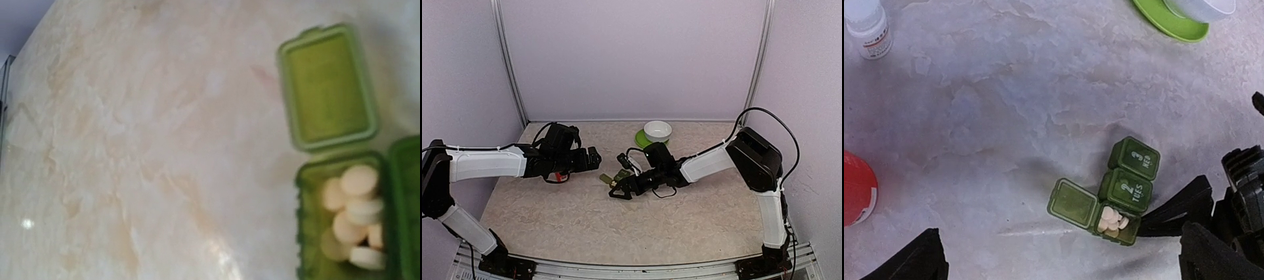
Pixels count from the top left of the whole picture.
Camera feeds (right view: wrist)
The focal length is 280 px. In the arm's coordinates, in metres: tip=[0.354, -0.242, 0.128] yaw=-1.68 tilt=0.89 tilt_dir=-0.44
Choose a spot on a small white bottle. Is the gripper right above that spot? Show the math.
Small white bottle: pixel (867, 24)
Spot straight below the gripper: (1004, 226)
Error right in the picture ~ -0.115 m
Error up in the picture ~ 0.126 m
Picture right, in the arm's axes = (cos(yaw), sin(yaw)) = (cos(-1.68), sin(-1.68)) = (-0.109, -0.994)
Picture up, in the arm's axes = (-sin(yaw), cos(yaw)) = (0.994, -0.109)
Move = error right * picture right + error up * picture up = -0.115 * (-0.109, -0.994) + 0.126 * (0.994, -0.109) = (0.138, 0.101) m
Target = tip + move = (0.354, -0.242) + (0.138, 0.101) = (0.492, -0.141) m
Distance to move = sqrt(0.138**2 + 0.101**2) = 0.171 m
Lined up (within 0.02 m)? 0.171 >= 0.02, so no
